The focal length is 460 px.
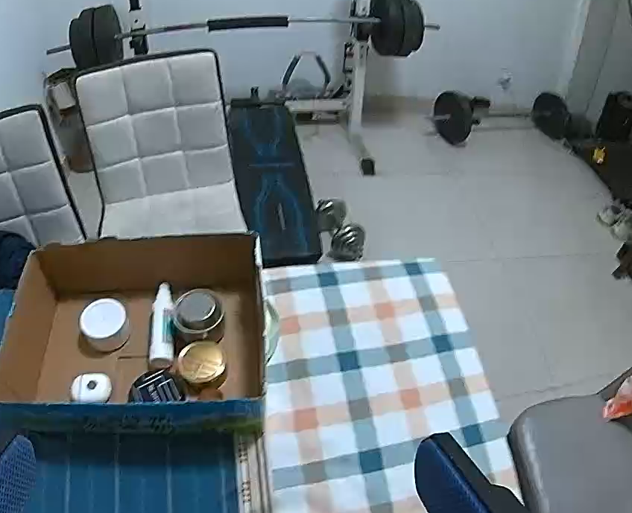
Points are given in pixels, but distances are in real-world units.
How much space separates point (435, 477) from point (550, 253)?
80.73 inches

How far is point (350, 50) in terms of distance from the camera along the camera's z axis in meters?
2.00

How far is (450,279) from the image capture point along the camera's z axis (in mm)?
1704

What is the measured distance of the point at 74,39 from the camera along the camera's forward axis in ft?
4.86

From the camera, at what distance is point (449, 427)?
558 mm

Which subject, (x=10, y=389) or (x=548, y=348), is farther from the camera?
(x=548, y=348)

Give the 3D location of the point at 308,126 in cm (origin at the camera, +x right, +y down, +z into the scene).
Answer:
(-2.3, -67.1, 232.0)

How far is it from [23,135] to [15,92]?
76.3 centimetres

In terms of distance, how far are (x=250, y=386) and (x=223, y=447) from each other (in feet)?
0.29

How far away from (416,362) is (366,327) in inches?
3.47

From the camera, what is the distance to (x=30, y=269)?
1.817ft

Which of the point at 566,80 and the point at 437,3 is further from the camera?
the point at 566,80

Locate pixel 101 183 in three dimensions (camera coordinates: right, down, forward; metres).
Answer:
(-0.594, -0.218, 1.184)

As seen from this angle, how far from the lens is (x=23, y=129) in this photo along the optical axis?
2.979 ft

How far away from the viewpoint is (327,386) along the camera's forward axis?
0.58 m

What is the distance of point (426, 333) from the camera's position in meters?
0.66

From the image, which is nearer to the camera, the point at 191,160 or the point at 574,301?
the point at 191,160
